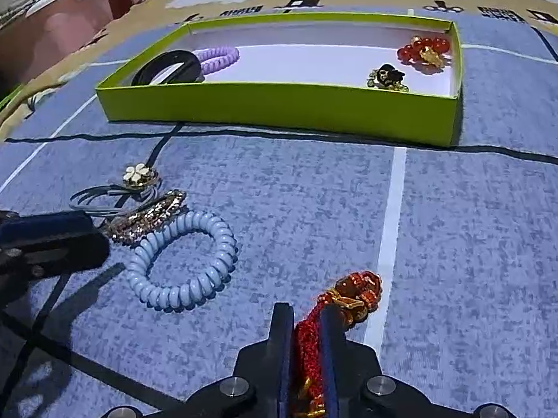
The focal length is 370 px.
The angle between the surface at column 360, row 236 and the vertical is 90 deg.
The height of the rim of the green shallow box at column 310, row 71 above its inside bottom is 0.030 meters.
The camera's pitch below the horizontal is 45 deg.
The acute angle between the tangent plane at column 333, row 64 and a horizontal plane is 0 deg.
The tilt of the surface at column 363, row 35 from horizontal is 72 deg.
